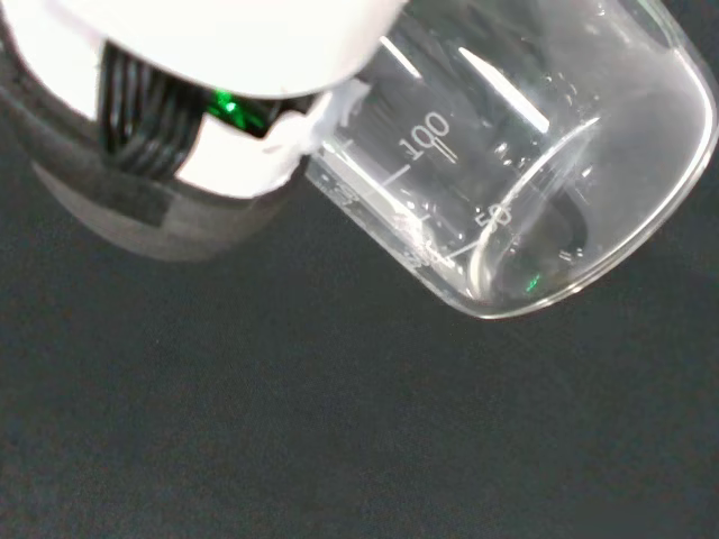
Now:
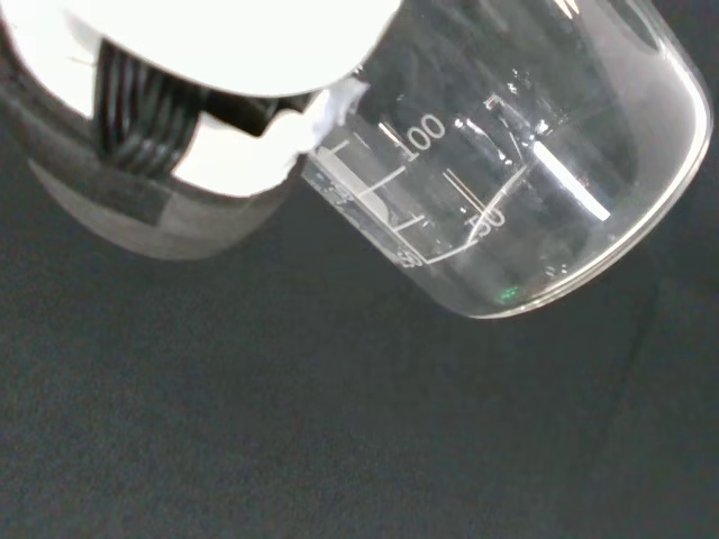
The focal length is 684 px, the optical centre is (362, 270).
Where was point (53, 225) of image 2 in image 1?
[78, 313]
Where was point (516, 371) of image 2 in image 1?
[600, 444]
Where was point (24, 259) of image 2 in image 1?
[50, 350]
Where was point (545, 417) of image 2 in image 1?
[644, 498]
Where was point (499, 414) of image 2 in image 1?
[585, 498]
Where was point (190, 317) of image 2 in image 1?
[219, 399]
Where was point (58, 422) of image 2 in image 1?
[85, 519]
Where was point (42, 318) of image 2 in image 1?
[67, 408]
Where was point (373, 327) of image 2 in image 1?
[422, 400]
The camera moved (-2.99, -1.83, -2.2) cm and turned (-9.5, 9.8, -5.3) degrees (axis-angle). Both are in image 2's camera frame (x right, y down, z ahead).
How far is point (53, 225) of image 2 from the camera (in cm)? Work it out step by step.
Match in image 1: (78, 313)
Lens distortion: small
Corrected for the turn = (78, 313) rotated by (9.5, -9.8, 5.3) degrees = (-72, 163)
Shift in x = -72 - 53 = -125 px
Pixels from centre = -72 - 362 = -434 px
Depth = (focal length × move right - pixels from centre × move ahead) / shift = (684 × (-2.99) - (-434) × (-2.2)) / (-125) = (-2045.16 - 954.8) / (-125) = -2999.96 / (-125) = 24.0 cm
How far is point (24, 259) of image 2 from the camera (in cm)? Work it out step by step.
Match in image 1: (50, 350)
Lens distortion: small
Corrected for the turn = (50, 350) rotated by (9.5, -9.8, 5.3) degrees = (-105, 201)
Shift in x = -105 - 24 = -129 px
Pixels from centre = -105 - 362 = -467 px
Depth = (focal length × move right - pixels from centre × move ahead) / shift = (684 × (-2.99) - (-467) × (-2.2)) / (-129) = (-2045.16 - 1027.4) / (-129) = -3072.56 / (-129) = 23.8 cm
